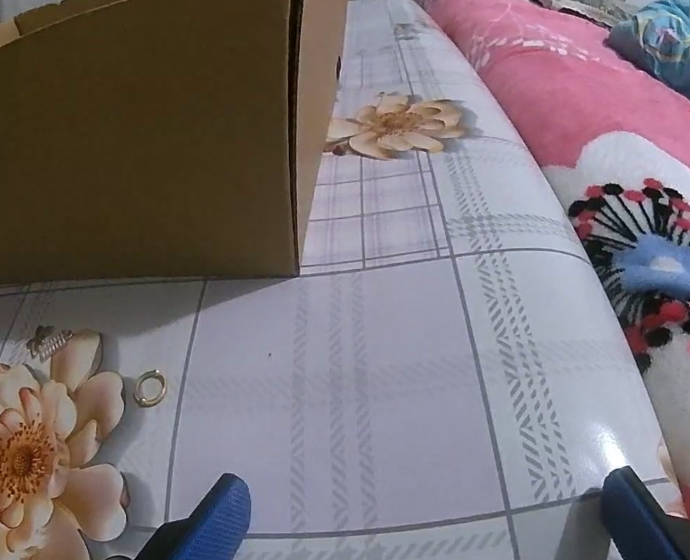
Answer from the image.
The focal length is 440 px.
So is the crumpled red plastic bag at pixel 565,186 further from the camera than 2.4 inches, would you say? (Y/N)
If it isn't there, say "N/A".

N/A

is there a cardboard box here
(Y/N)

Y

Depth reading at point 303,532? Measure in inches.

4.1 inches

